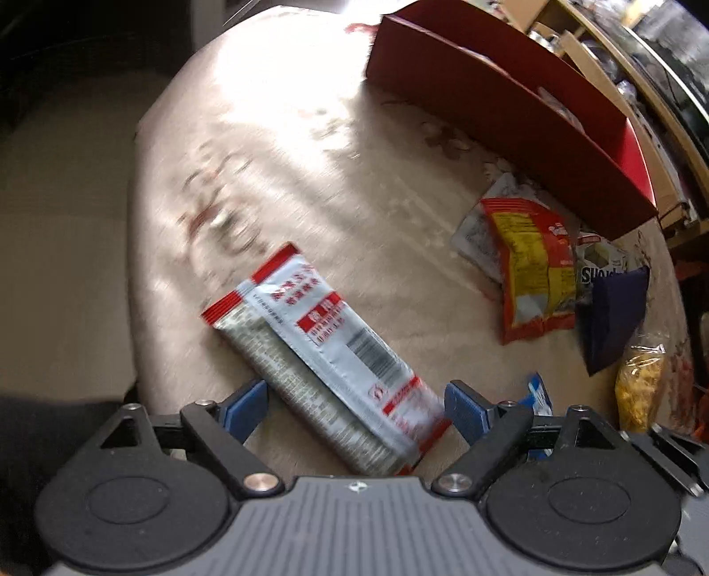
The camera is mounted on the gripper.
If a line-scan sensor read this frame column by column starting from the right edge, which would it capture first, the orange pack located at (x=532, y=236) or the white-red pack located at (x=286, y=290)?
A. the orange pack
B. the white-red pack
-> A.
In the camera's image, would moving the orange pack located at (x=532, y=236) straight to the right head it toward the white-red pack located at (x=286, y=290)?
A. yes
B. no
-> B.
Would a person facing the camera need to reach to their right to get the red box located at (x=597, y=173)?
A. yes
B. no
-> B.
Counting pixel columns from the left edge, does the red box located at (x=597, y=173) come after the middle column?
A. yes
B. no
-> A.
